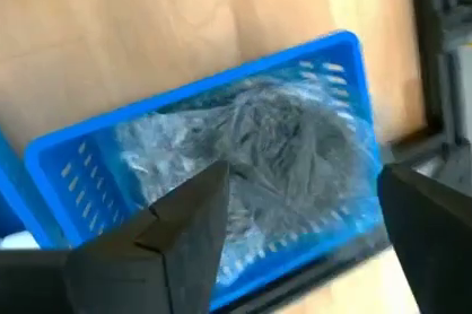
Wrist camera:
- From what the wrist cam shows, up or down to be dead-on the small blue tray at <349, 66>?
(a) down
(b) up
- b
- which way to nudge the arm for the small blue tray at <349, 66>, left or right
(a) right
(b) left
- a
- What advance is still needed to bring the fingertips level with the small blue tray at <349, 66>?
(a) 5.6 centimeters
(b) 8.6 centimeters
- b
